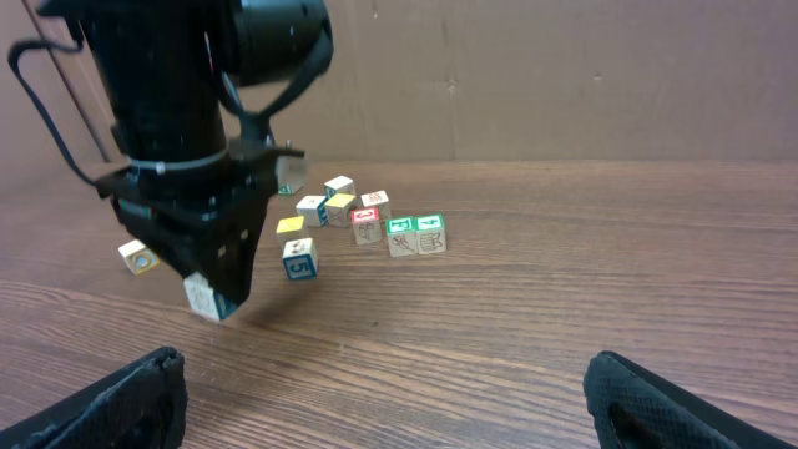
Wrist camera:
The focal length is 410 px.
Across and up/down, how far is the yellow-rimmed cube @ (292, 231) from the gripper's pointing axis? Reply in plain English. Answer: Move the gripper 0.119 metres to the left and 0.128 metres down.
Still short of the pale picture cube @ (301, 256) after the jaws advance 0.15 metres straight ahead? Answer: yep
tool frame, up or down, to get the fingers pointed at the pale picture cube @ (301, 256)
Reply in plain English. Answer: To aim directly at the pale picture cube @ (301, 256), the end effector must shift, in its own frame, down.
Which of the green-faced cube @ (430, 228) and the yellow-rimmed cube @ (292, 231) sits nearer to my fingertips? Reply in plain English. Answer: The green-faced cube is nearer.
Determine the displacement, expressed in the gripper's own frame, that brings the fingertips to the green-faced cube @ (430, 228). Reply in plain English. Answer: Using the gripper's own axes, the move from the fingertips to the green-faced cube @ (430, 228) is 0.034 metres to the right, 0.109 metres down and 0.307 metres forward.
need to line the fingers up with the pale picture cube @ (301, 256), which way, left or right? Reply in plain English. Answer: The pale picture cube @ (301, 256)? left.
